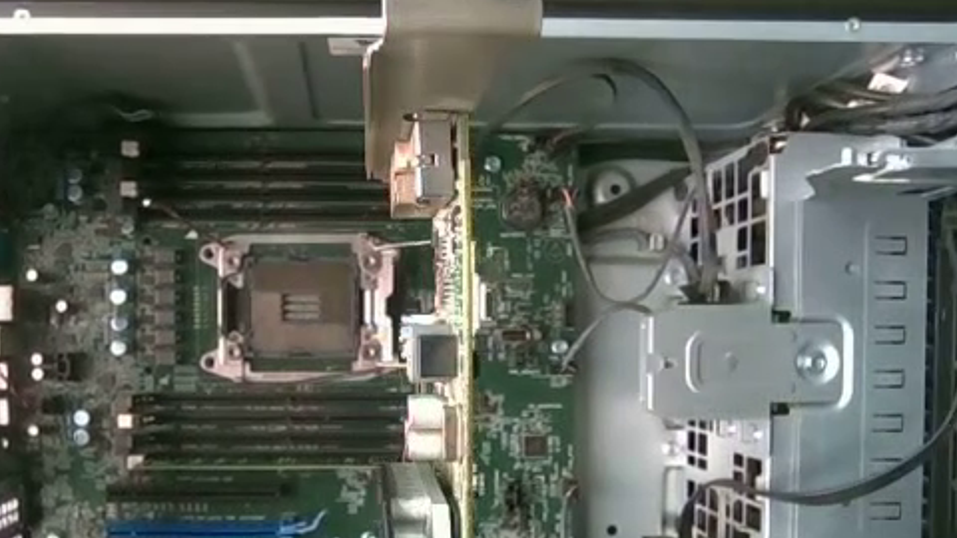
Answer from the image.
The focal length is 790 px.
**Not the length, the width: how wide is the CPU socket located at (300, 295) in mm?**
86 mm

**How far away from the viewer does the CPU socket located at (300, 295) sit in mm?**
405 mm

